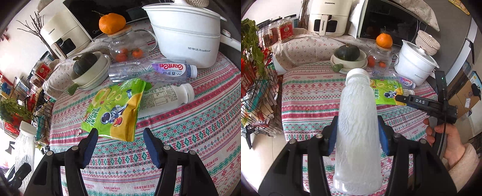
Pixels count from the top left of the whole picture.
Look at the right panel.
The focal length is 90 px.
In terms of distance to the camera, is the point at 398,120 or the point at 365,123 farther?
the point at 398,120

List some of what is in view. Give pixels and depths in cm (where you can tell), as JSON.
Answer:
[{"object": "tall frosted white bottle", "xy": [357, 105], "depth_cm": 9.4}, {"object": "patterned tablecloth", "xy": [309, 98], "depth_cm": 28.4}, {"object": "bag", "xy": [385, 93], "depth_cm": 28.8}, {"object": "wire rack", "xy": [256, 98]}]

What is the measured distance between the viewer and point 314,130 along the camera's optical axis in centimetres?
22.3

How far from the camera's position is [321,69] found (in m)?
0.389

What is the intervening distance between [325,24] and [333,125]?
0.454 m

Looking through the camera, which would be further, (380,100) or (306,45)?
(306,45)

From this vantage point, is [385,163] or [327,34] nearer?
[385,163]

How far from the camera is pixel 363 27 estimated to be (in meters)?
0.363

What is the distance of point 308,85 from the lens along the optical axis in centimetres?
31.5

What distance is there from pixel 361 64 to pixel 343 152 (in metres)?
0.349

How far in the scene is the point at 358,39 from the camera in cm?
47.3

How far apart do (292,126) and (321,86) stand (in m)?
0.179

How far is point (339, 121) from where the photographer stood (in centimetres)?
9.0

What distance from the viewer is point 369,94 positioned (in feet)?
0.350

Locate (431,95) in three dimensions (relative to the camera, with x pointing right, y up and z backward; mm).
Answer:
(459, -6, -440)

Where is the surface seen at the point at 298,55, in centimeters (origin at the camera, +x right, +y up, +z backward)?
(-31.8, 20.9, -38.8)

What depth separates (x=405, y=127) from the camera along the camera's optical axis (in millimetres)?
290

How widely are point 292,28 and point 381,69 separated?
1.767ft
